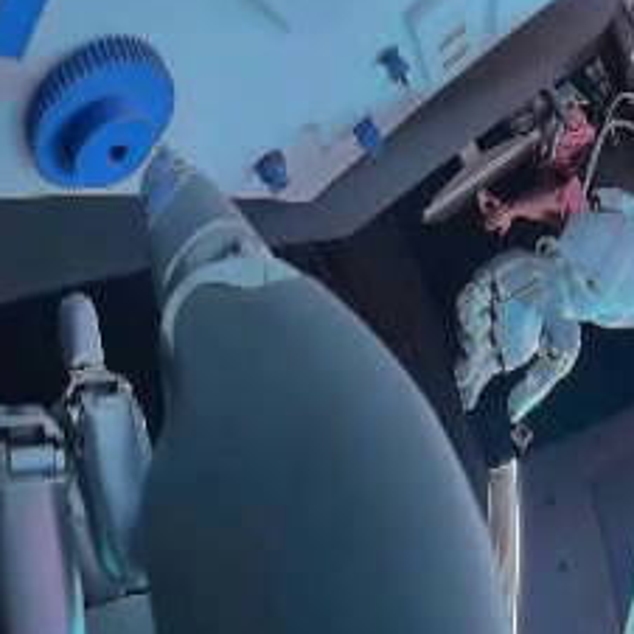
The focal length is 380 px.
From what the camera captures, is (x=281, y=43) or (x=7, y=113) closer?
(x=7, y=113)

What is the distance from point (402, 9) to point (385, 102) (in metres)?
0.109

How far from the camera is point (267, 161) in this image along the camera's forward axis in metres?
0.263

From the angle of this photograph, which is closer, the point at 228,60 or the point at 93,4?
the point at 93,4

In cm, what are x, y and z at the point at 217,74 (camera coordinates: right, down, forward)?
(-4.0, -9.2, 16.1)

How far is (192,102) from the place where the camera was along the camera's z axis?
0.167 meters

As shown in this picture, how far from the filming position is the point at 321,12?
0.152 metres

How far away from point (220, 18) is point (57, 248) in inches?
6.05

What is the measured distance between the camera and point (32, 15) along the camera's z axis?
5.8cm

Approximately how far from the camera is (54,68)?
0.318 ft

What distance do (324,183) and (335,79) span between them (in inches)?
7.13

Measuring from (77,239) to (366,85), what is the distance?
0.221 meters

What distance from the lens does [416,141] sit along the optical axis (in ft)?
1.595

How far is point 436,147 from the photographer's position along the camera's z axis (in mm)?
572

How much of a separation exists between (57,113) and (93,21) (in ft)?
0.093

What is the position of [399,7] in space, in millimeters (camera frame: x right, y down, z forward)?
(57, -142, 199)

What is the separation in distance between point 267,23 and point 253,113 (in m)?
0.062

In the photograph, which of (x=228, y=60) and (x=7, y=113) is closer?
(x=7, y=113)

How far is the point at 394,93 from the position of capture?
12.05 inches

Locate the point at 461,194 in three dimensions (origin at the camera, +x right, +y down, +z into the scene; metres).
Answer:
(0.660, -0.432, 1.668)

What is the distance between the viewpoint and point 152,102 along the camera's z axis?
12.8cm
